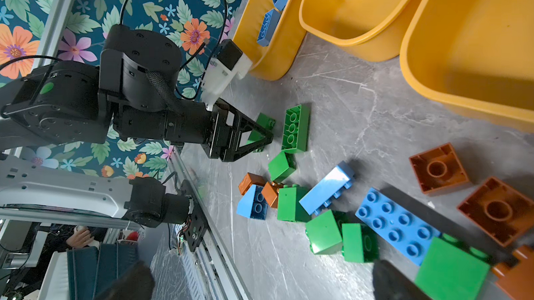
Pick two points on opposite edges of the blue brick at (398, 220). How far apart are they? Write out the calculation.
Real size ~ 3.0 cm
Opposite edges: (386, 240), (406, 210)
Size in pixels = sqrt((406 - 386)**2 + (240 - 210)**2) = 36 px
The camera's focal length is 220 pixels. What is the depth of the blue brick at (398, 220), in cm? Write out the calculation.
Distance from the camera = focal length * real size / size in pixels = 220 * 3.0 / 36 = 18.3 cm
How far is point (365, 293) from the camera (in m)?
0.22
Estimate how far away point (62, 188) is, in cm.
37.4
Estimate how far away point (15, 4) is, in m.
0.52
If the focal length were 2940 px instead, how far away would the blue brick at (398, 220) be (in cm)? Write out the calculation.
Distance from the camera = focal length * real size / size in pixels = 2940 * 3.0 / 36 = 245.0 cm
